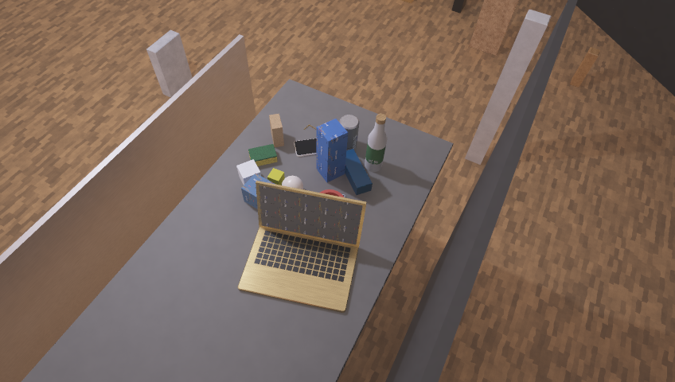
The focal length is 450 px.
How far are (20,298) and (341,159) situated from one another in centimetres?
100.3

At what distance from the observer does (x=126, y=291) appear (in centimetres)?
123.7

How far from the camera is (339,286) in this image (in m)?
1.26

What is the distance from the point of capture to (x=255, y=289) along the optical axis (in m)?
1.24

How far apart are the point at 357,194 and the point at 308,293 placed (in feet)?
1.22

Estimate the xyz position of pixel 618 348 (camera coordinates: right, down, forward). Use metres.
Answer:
(1.336, 0.750, 2.121)

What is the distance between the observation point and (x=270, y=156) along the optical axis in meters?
1.49

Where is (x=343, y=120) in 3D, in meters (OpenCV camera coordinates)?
(0.020, -0.232, 1.473)

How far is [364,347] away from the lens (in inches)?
81.90

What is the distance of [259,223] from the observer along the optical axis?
1.34 m

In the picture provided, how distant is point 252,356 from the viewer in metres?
1.15

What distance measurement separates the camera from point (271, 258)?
1.30m

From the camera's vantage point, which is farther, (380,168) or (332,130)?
(380,168)

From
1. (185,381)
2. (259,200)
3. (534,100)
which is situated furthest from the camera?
(259,200)

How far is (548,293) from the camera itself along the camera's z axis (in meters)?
2.27

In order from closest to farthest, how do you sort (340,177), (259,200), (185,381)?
(185,381), (259,200), (340,177)

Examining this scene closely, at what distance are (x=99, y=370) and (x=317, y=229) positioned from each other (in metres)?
0.66

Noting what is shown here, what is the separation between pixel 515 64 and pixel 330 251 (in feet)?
4.70

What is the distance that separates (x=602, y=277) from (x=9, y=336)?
2.55 meters

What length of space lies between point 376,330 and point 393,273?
12.35 inches

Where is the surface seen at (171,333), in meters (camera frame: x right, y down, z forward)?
(-0.437, 0.376, 1.175)

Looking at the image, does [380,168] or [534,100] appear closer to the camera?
[534,100]
